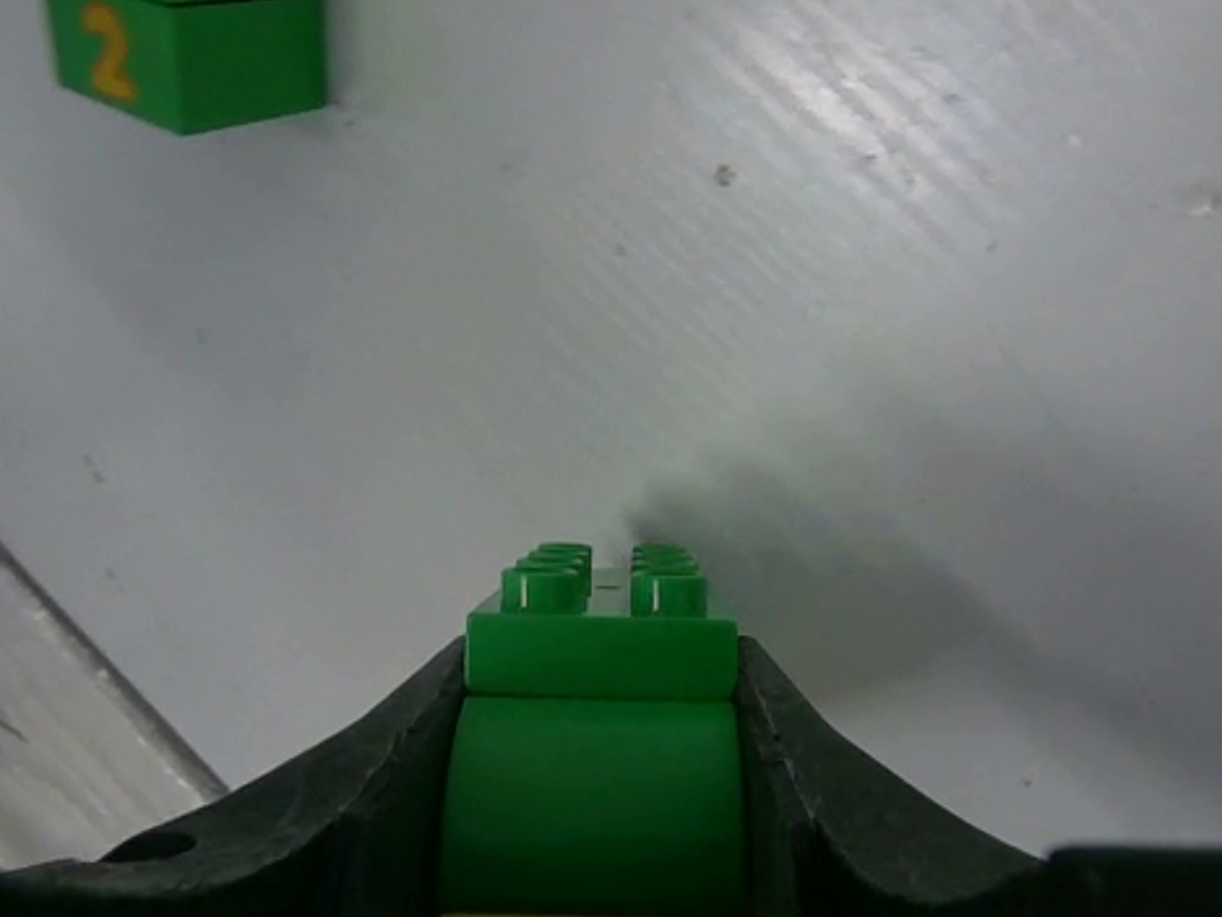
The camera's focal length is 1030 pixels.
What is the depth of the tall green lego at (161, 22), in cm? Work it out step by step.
Physical size ≈ 4.2 cm
Opposite edges: (48, 22), (324, 22)
Size in the image = 324 - 48 = 276 px
Depth = focal length × physical size / size in the image = 1030 × 4.2 / 276 = 15.7 cm
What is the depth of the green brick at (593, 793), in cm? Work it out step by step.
Physical size ≈ 2.5 cm
Opposite edges: (591, 916), (596, 703)
Size in the image = √((596 - 591)² + (916 - 703)²) = 213 px
Depth = focal length × physical size / size in the image = 1030 × 2.5 / 213 = 12.1 cm
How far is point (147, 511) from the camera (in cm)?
28.3
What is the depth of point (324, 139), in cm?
18.3
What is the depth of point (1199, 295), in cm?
12.1
